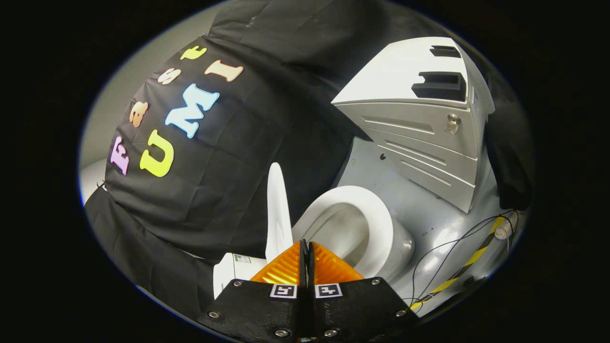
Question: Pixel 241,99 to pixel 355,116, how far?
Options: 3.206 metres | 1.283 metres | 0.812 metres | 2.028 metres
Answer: 0.812 metres

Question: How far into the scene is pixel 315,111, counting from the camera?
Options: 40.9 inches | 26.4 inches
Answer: 40.9 inches

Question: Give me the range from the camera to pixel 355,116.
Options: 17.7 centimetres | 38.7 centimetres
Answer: 38.7 centimetres

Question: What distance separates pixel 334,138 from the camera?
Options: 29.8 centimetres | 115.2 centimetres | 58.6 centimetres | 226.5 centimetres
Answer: 115.2 centimetres

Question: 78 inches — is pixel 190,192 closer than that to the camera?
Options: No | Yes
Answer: Yes

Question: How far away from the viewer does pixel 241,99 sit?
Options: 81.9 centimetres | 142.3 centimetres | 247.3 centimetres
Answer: 81.9 centimetres

